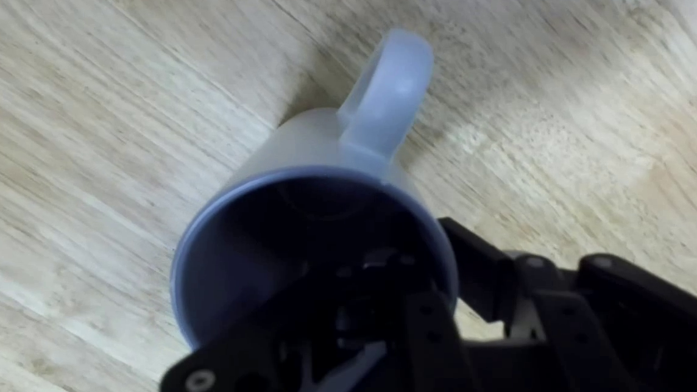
* **point x=419, y=78 depth:** 6 inches
* **Euclidean distance point x=150, y=130 to point x=562, y=17:** 9 inches
* **point x=55, y=214 depth:** 11 inches
* **point x=287, y=258 depth estimate:** 8 inches
* **lens-to-point x=362, y=66 distance:** 9 inches
* **Euclidean point x=419, y=78–point x=55, y=214:** 9 inches
